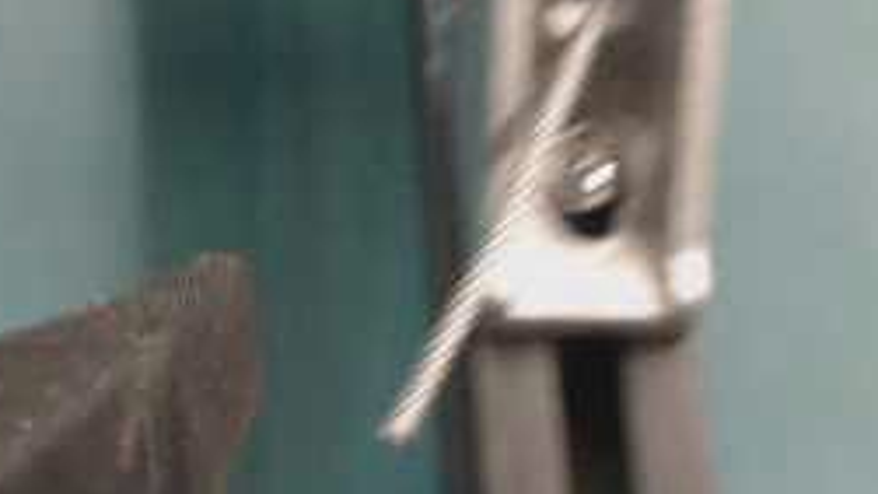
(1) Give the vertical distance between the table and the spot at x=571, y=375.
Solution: 3.3 centimetres
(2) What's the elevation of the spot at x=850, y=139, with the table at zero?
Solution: 0.0 centimetres
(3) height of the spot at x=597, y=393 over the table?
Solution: 3.3 centimetres
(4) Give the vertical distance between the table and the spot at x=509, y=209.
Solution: 4.1 centimetres
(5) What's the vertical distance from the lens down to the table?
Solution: 19.5 centimetres
